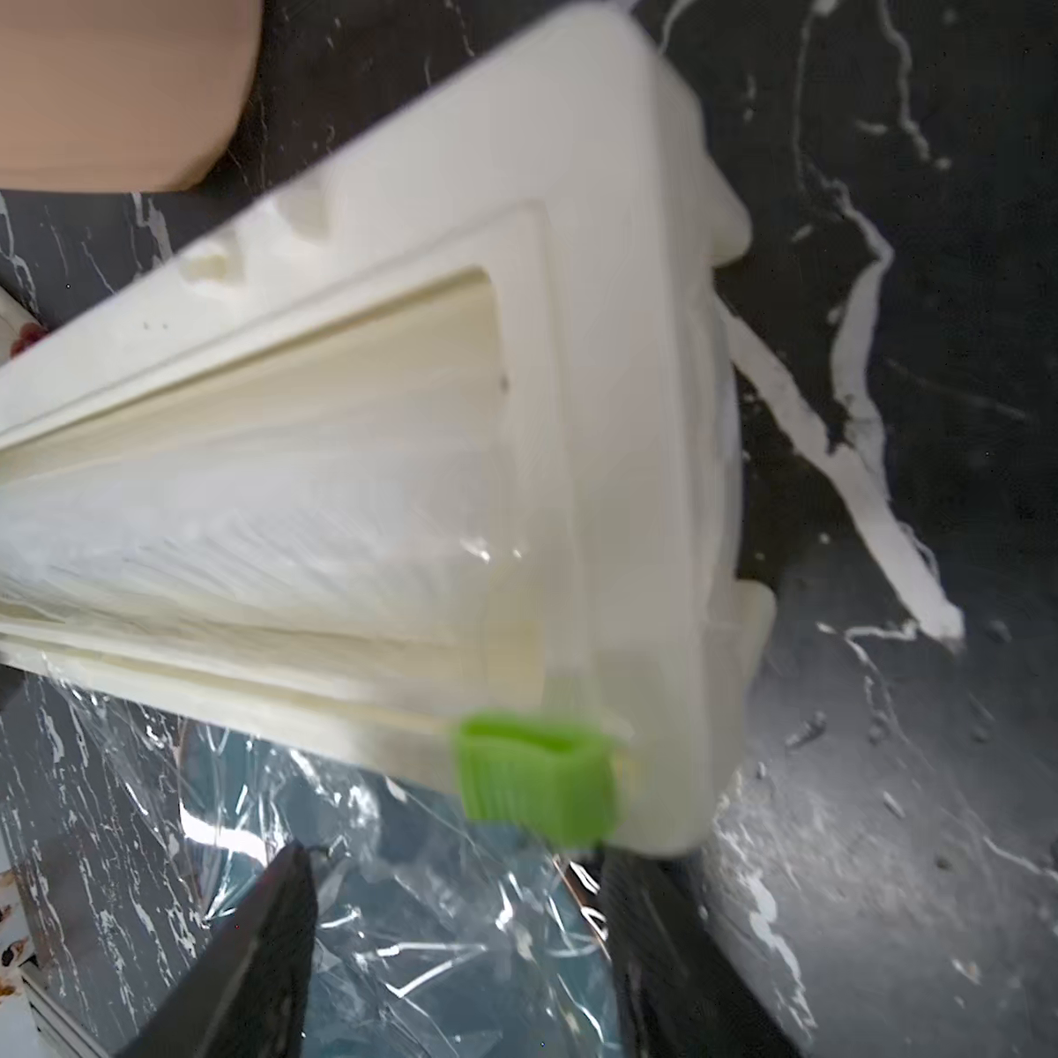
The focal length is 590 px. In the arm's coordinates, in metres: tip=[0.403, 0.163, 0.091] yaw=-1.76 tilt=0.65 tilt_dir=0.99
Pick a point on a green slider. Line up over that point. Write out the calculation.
Green slider: at (535, 778)
Going straight down, the gripper lands at: (640, 681)
Offset right in the image ≈ 0.015 m (as if seen from straight overhead; perspective puts the point's pixel left of the landing spot)
Offset up in the image ≈ 0.025 m (as if seen from straight overhead; perspective puts the point's pixel below the landing spot)
Image right, in the arm's axes = (cos(yaw), sin(yaw)) = (cos(-1.76), sin(-1.76)) = (-0.188, -0.982)
Image up, in the arm's axes = (-sin(yaw), cos(yaw)) = (0.982, -0.188)
Move = offset right × image right + offset up × image up = 0.015 × (-0.188, -0.982) + 0.025 × (0.982, -0.188) = (0.022, -0.019) m
Goal = tip + move = (0.403, 0.163) + (0.022, -0.019) = (0.425, 0.144) m
Distance to move = √(0.022² + (-0.019)²) = 0.029 m
Already lined up (within 0.02 m)? 0.029 ≥ 0.02, so no
